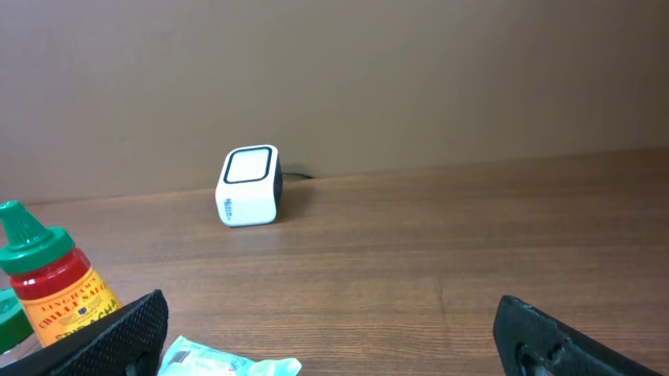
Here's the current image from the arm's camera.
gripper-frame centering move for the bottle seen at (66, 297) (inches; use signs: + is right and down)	-7.3, 3.8
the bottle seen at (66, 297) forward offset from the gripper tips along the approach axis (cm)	10.8
